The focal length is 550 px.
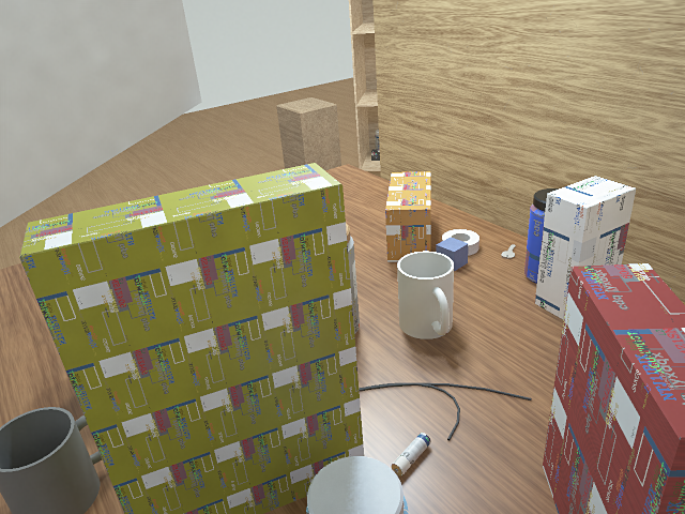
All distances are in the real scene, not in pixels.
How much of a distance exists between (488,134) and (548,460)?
72.0 centimetres

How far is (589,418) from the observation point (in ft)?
1.313

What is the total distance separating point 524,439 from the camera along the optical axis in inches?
22.16

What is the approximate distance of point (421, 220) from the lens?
0.859 meters

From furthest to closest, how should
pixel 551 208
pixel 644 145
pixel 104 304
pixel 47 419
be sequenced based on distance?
pixel 644 145 > pixel 551 208 > pixel 47 419 > pixel 104 304

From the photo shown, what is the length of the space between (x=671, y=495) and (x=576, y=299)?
15.6 cm

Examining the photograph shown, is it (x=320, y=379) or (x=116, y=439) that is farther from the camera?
(x=320, y=379)

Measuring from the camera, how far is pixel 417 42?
45.57 inches

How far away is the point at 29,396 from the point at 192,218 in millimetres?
471

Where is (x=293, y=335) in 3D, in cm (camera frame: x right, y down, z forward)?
(-3.9, 6.2, 43.6)

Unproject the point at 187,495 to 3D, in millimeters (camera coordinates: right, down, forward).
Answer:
(-131, 201, 463)

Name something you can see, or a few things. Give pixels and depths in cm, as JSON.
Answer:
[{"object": "battery", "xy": [411, 454], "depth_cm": 54.1}, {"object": "mug", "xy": [52, 474], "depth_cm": 48.8}, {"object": "box", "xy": [208, 338], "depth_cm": 40.6}]

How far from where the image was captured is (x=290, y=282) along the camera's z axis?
41.3 centimetres

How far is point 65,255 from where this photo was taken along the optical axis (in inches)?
13.42

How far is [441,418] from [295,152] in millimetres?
1524

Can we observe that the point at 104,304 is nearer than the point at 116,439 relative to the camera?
Yes

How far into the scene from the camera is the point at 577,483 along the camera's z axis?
1.417 ft

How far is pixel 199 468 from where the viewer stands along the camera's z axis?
0.456 metres
